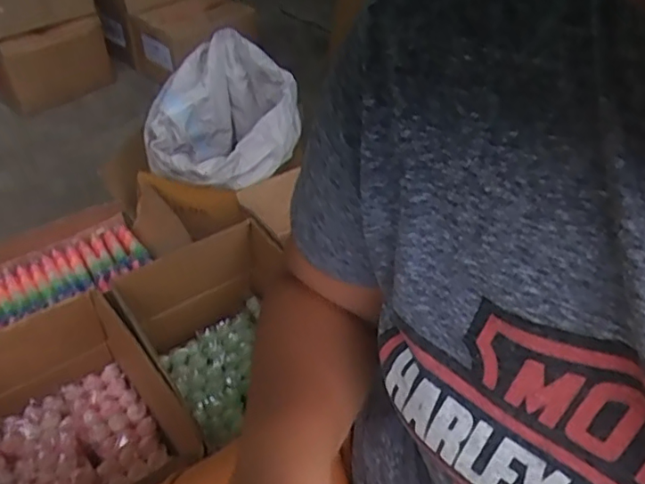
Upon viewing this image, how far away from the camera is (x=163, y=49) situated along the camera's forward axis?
7.767ft

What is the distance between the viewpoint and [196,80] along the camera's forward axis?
1.237 meters

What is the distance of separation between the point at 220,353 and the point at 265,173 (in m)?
0.364

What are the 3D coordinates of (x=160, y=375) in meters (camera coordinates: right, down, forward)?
(-0.211, 0.174, 0.743)

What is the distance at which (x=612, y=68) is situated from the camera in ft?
0.627

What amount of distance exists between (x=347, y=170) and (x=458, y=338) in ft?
0.317

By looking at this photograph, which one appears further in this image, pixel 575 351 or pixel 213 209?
pixel 213 209

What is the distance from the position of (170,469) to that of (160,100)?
81.1 centimetres

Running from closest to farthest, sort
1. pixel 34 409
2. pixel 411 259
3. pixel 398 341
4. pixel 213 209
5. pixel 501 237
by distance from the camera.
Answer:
pixel 501 237 < pixel 411 259 < pixel 398 341 < pixel 34 409 < pixel 213 209

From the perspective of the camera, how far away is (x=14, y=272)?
3.347 feet

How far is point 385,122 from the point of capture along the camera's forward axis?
0.830 feet

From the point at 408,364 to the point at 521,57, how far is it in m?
0.149

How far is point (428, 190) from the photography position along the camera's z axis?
249 millimetres

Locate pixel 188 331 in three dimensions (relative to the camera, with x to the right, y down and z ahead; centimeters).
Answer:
(-24.9, 16.6, 105.5)

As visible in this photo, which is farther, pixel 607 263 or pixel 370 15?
pixel 370 15

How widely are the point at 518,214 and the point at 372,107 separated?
7.9 centimetres

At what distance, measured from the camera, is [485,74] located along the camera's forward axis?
22.5cm

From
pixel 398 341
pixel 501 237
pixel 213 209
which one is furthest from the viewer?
pixel 213 209

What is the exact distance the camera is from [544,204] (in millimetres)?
218

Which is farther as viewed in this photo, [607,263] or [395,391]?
[395,391]

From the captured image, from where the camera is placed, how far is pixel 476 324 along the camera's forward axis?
248 mm

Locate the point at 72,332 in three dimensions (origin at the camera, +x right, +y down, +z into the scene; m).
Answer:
(-0.394, 0.143, 0.896)

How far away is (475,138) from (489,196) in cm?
2.4
